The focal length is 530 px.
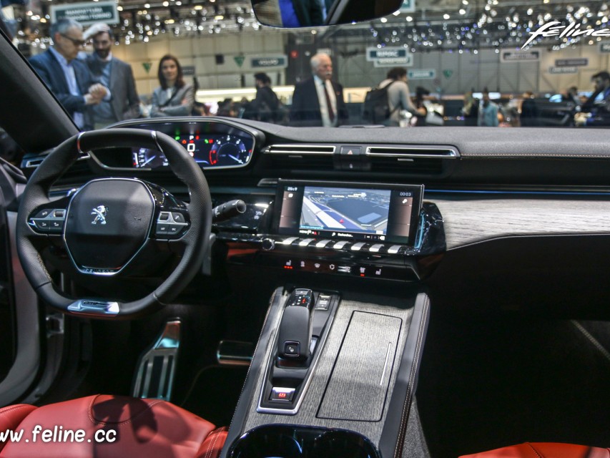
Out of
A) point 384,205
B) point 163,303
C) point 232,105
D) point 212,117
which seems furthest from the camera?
point 232,105

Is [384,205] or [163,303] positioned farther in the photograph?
[384,205]

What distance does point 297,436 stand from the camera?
1.44 m

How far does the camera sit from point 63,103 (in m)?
2.30

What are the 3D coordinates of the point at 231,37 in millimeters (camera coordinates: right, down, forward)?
(-1653, -4293, 11955)

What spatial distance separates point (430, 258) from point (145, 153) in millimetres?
1360

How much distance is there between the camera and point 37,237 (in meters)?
1.61

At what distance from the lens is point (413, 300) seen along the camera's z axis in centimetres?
191

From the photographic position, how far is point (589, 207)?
1894 mm

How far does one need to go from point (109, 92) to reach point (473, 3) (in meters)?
5.01

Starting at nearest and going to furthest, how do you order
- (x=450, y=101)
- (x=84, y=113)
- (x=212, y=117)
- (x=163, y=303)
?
(x=163, y=303) < (x=212, y=117) < (x=84, y=113) < (x=450, y=101)

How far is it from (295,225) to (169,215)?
568mm

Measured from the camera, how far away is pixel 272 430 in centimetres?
147

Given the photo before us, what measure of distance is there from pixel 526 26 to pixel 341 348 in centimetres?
335

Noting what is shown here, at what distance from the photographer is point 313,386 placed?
1608 mm

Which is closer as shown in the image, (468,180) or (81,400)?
(81,400)

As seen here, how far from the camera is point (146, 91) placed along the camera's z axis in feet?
20.1

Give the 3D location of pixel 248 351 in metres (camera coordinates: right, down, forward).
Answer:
(-0.25, 0.54, 2.34)

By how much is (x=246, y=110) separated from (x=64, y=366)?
8.03 feet

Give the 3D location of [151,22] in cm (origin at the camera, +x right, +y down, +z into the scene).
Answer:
(-354, -478, 1232)

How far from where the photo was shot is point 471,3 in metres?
7.33

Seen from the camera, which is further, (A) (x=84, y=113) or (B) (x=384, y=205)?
(A) (x=84, y=113)

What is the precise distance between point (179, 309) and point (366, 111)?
262 cm
